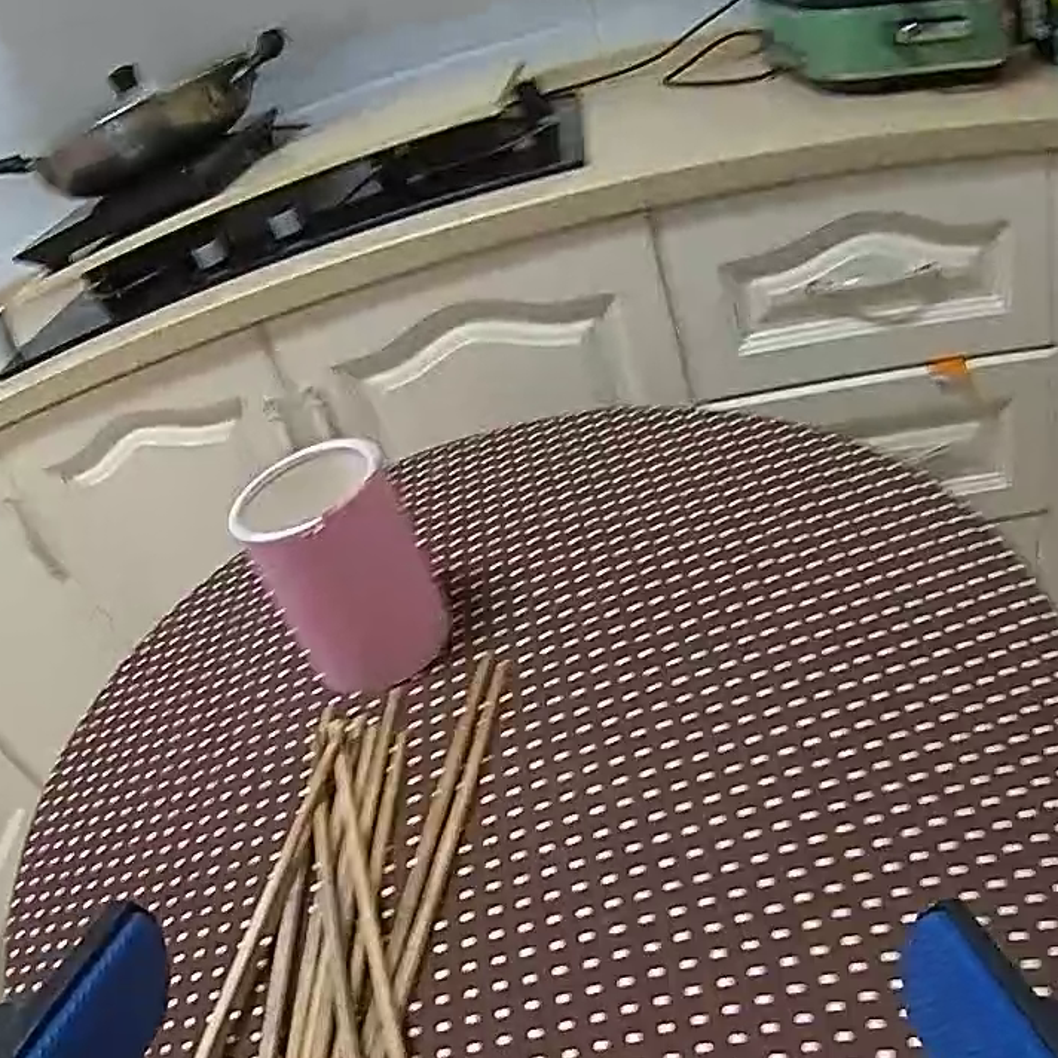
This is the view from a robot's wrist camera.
Seen from the wrist camera, is moving the brown dotted cloth at x=761, y=816 toward the upright pink cylinder holder at x=348, y=578 a move to the right or to the left?
Left.

Using the upright pink cylinder holder at x=348, y=578 as the origin, is the brown dotted cloth at x=761, y=816 up or down along the image's vertical axis?
Down.

